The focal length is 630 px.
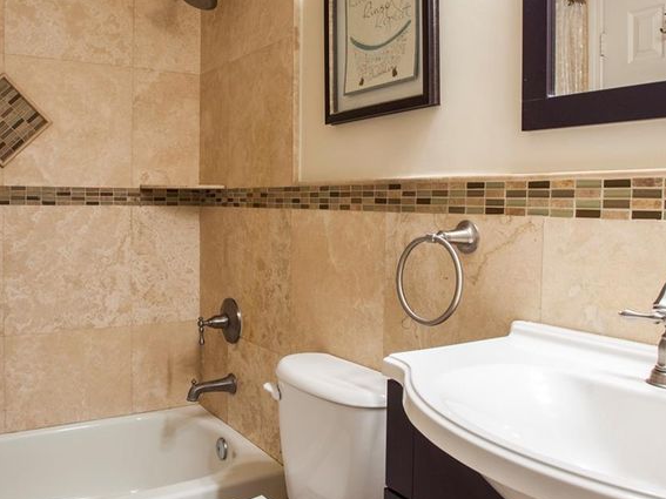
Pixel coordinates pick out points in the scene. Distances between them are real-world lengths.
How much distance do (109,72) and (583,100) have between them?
1847mm

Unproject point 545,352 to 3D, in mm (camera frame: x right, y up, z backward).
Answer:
(357, -172, -1100)

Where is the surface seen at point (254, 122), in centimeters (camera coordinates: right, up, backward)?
(-28, 45, -216)

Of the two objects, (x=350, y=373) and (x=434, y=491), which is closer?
(x=434, y=491)

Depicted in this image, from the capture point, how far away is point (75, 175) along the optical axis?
2305 mm

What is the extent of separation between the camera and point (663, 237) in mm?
1016

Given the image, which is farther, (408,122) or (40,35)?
(40,35)

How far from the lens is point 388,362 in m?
1.04

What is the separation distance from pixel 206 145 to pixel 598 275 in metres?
1.79

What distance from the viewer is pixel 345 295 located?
1.73 m

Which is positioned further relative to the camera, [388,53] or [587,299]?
[388,53]

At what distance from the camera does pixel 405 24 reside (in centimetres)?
148

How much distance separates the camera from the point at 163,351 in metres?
2.54

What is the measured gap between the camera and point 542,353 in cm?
110

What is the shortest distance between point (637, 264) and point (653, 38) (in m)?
0.36

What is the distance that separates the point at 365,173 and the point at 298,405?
0.62m

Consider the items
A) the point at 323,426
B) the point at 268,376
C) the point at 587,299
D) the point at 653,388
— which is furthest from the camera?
the point at 268,376

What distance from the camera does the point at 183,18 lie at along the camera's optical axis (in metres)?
2.49

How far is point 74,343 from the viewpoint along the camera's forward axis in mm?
2350

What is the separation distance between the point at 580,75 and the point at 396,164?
54 centimetres

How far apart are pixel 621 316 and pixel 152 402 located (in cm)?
199

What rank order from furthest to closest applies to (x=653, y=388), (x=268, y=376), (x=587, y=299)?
(x=268, y=376)
(x=587, y=299)
(x=653, y=388)

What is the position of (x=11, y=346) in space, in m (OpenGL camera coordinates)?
(-1.17, -0.35, -2.23)
